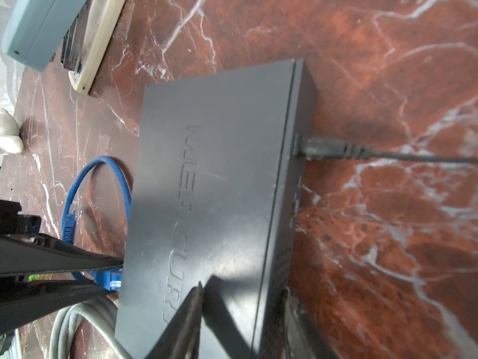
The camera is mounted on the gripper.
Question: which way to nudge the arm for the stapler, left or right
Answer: left

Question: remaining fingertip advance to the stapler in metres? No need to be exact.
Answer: ~0.18 m

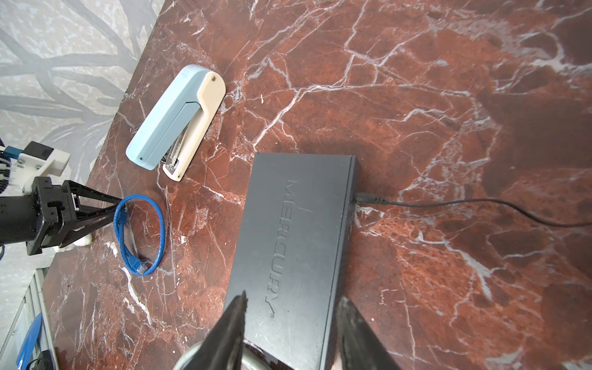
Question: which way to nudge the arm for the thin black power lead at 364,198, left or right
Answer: right

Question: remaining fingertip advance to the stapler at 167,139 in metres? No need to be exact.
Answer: ~0.21 m

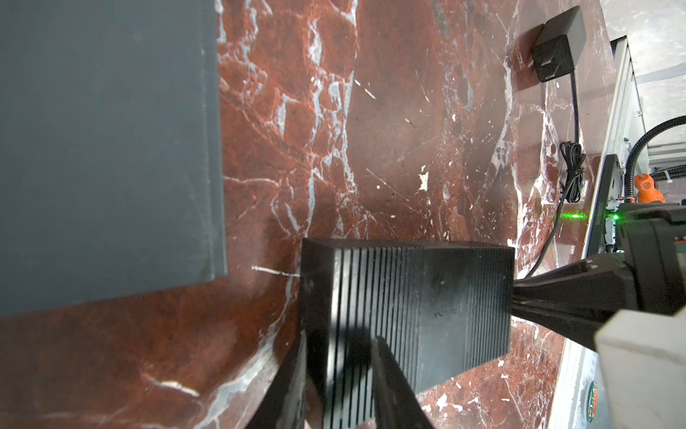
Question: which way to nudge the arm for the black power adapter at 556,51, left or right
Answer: right

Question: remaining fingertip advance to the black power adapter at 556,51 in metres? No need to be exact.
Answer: ~0.19 m

